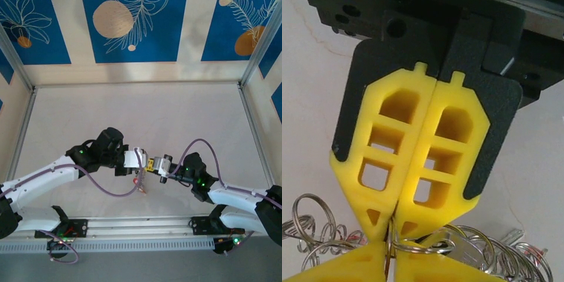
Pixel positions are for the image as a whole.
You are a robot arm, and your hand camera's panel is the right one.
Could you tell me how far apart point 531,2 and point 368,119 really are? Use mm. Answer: 60 mm
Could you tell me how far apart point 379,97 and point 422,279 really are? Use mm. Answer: 52 mm
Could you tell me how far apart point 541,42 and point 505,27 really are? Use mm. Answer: 29 mm
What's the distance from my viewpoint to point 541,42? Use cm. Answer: 11.2 cm
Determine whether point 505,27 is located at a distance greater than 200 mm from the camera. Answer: No
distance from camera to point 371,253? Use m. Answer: 0.079 m
